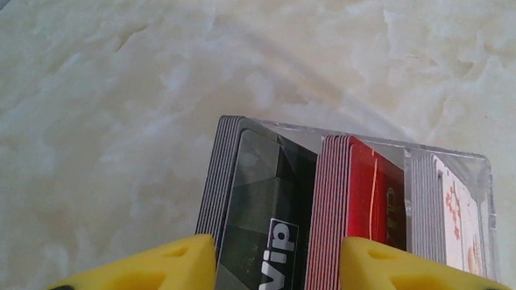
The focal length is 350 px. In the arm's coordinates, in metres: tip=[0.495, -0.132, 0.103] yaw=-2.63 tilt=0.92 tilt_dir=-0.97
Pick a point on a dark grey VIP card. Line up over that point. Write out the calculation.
Dark grey VIP card: at (264, 252)
Where the gripper would land: (286, 263)
Error right in the image ≈ -0.007 m
Error up in the image ≈ 0.004 m
Image right, in the arm's axes = (cos(yaw), sin(yaw)) = (cos(-2.63), sin(-2.63)) = (-0.872, -0.490)
Image up, in the arm's axes = (-sin(yaw), cos(yaw)) = (0.490, -0.872)
Move = error right × image right + error up × image up = -0.007 × (-0.872, -0.490) + 0.004 × (0.490, -0.872) = (0.008, 0.000) m
New position = tip + move = (0.495, -0.132) + (0.008, 0.000) = (0.503, -0.132) m
Distance to move = √(0.008² + 0.000²) = 0.008 m
Lined up already (within 0.02 m)? 0.008 < 0.02, so yes
